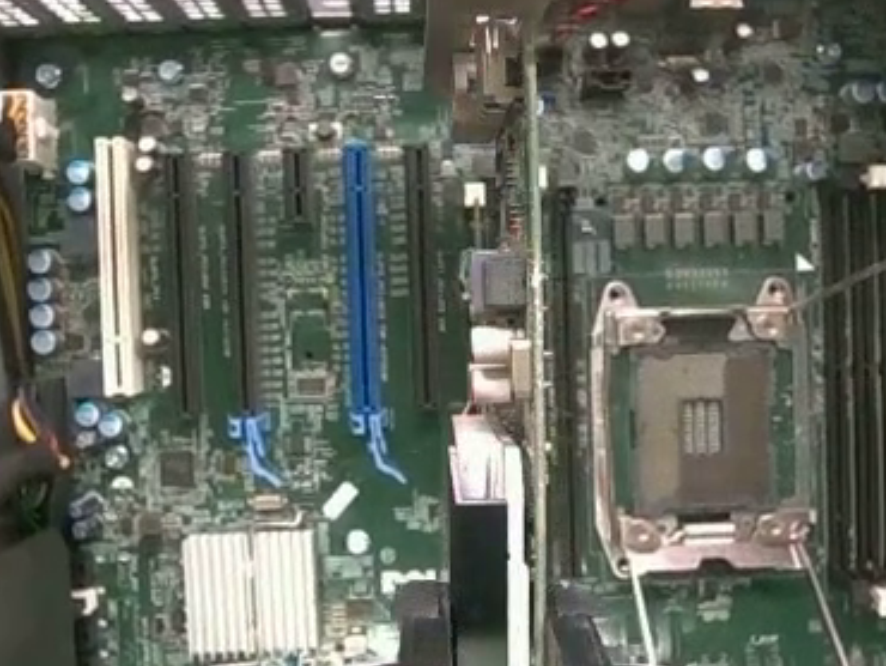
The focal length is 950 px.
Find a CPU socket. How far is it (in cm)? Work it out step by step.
Location: (702, 430)
Edge pixels: (695, 307), (703, 564)
Size in the image = √((703 − 695)² + (564 − 307)²) = 257 px
True size ≈ 8.7 cm
Distance = focal length × true size / size in the image = 950 × 8.7 / 257 = 32.2 cm
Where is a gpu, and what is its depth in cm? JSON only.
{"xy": [494, 578], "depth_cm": 13.6}
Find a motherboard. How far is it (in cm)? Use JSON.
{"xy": [281, 334], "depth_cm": 32.3}
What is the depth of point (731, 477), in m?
0.325
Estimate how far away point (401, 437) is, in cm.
32.4
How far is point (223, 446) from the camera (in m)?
0.323
